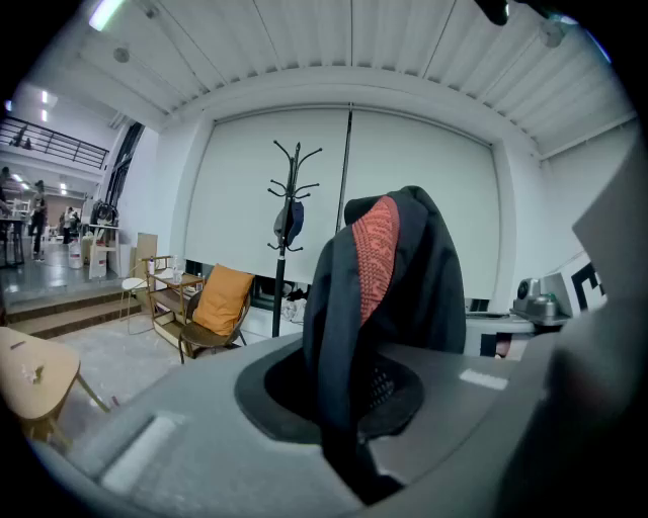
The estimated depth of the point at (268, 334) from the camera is 116.5 centimeters.
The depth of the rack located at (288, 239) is 87.0 centimeters.
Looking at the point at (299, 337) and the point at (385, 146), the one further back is the point at (385, 146).
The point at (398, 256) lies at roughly 9.8 centimeters from the camera.
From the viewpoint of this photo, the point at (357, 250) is 8.7 centimeters away.
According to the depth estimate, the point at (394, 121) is 117.5 centimeters from the camera.
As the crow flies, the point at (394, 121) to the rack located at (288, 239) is 161.1 centimeters.
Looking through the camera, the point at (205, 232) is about 141.6 centimeters away.
